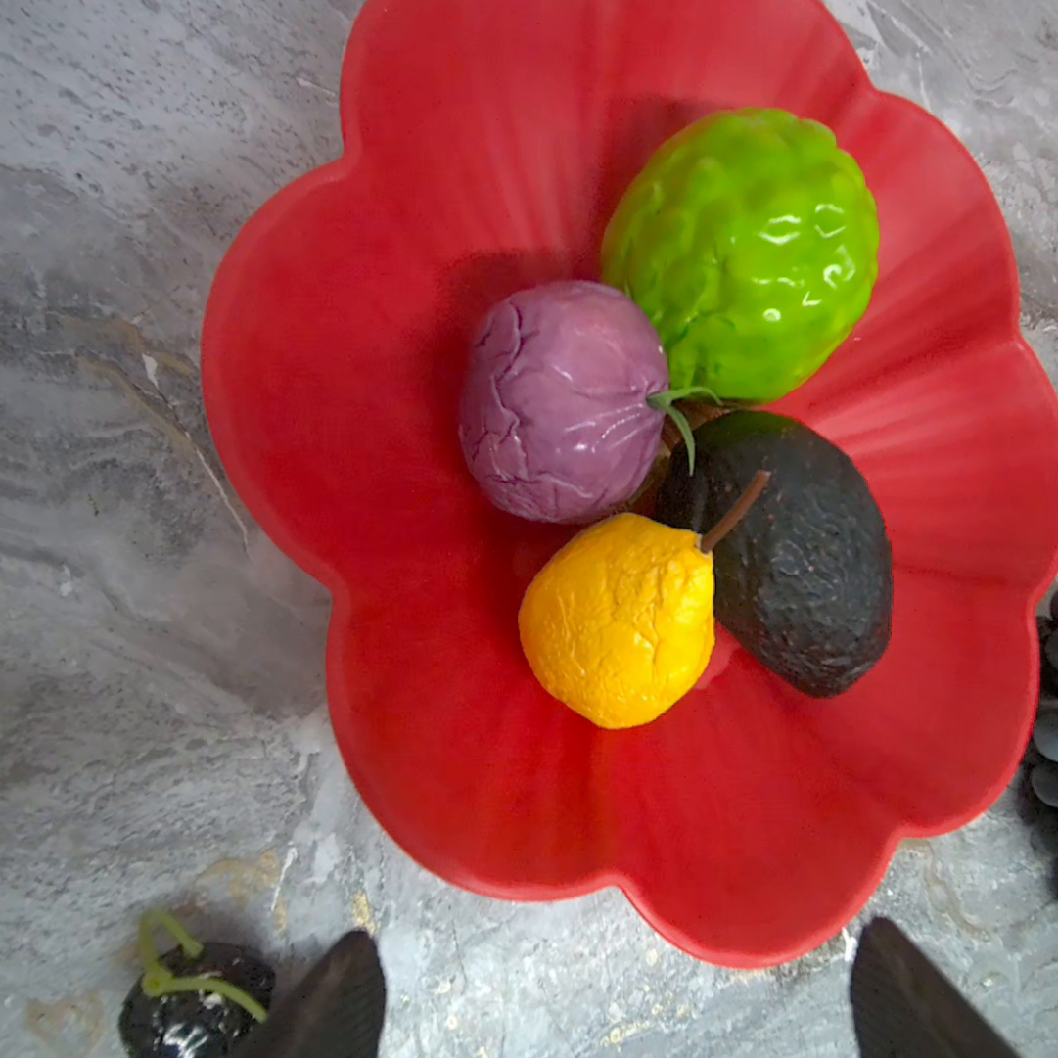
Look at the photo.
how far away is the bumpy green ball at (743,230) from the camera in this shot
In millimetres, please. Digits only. 161
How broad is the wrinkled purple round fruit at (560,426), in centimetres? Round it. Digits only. 5
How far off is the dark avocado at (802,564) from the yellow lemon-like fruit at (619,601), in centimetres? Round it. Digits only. 5
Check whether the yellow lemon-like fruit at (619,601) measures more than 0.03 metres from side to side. Yes.
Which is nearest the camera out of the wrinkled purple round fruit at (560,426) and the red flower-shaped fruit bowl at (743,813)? wrinkled purple round fruit
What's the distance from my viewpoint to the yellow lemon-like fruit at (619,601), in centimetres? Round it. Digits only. 16
